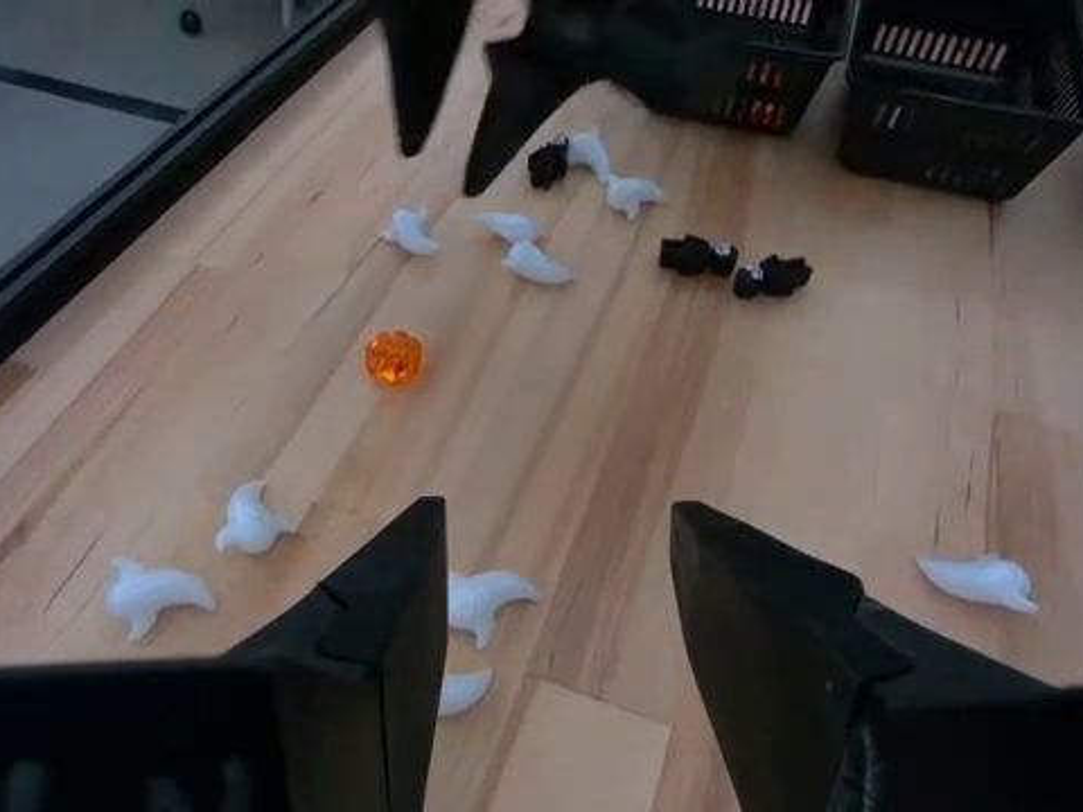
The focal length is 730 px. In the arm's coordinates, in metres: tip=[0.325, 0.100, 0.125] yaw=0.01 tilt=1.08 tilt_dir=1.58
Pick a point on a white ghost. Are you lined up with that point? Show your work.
White ghost: at (987, 578)
Spot straight below the gripper: (559, 786)
Error right in the picture ≈ 0.143 m
Error up in the picture ≈ 0.061 m
Picture right, in the arm's axes = (cos(yaw), sin(yaw)) = (cos(0.01), sin(0.01)) = (1.000, 0.010)
Picture up, in the arm's axes = (-sin(yaw), cos(yaw)) = (-0.010, 1.000)
Move = error right × picture right + error up × picture up = 0.143 × (1.000, 0.010) + 0.061 × (-0.010, 1.000) = (0.142, 0.062) m
Goal = tip + move = (0.325, 0.100) + (0.142, 0.062) = (0.467, 0.162) m
Length of the move = √(0.142² + 0.062²) = 0.155 m
Lined up (within 0.02 m)? 0.155 ≥ 0.02, so no
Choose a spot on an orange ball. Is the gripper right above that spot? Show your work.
Orange ball: at (395, 350)
Spot straight below the gripper: (559, 786)
Error right in the picture ≈ -0.061 m
Error up in the picture ≈ 0.155 m
Picture right, in the arm's axes = (cos(yaw), sin(yaw)) = (cos(0.01), sin(0.01)) = (1.000, 0.010)
Picture up, in the arm's axes = (-sin(yaw), cos(yaw)) = (-0.010, 1.000)
Move = error right × picture right + error up × picture up = -0.061 × (1.000, 0.010) + 0.155 × (-0.010, 1.000) = (-0.063, 0.154) m
Goal = tip + move = (0.325, 0.100) + (-0.063, 0.154) = (0.262, 0.254) m
Length of the move = √((-0.063)² + 0.154²) = 0.166 m
Lined up (within 0.02 m)? 0.166 ≥ 0.02, so no
